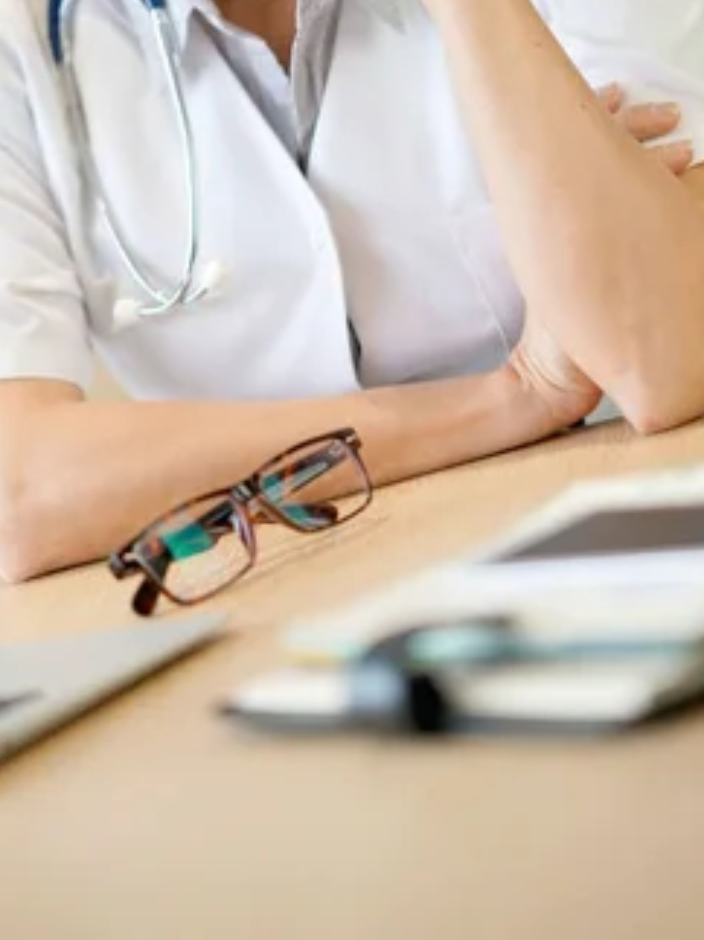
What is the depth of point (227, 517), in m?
1.180
